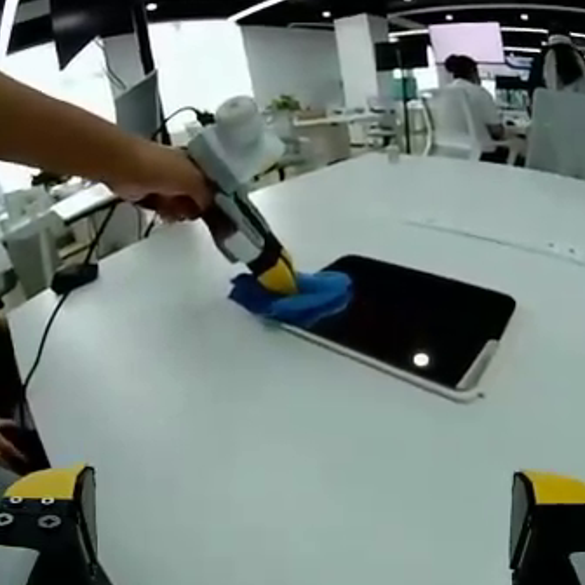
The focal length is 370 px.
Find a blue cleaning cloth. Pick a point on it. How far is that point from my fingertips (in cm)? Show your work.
Where the fingertips would meet: at (312, 457), depth ≈ 12.8 cm
Blue cleaning cloth: at (324, 293), depth ≈ 37.6 cm
Forward = object depth - fingertip depth = 37.6 - 12.8 = 24.8 cm
Right of the fingertips ≈ 3.3 cm
Down from the fingertips ≈ -7.0 cm
Distance = √(forward² + right² + down²) = √(24.8² + 3.3² + (-7.0)²) = 26.0 cm
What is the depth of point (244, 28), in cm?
407.7
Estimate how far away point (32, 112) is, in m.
0.215
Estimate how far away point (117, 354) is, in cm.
38.1
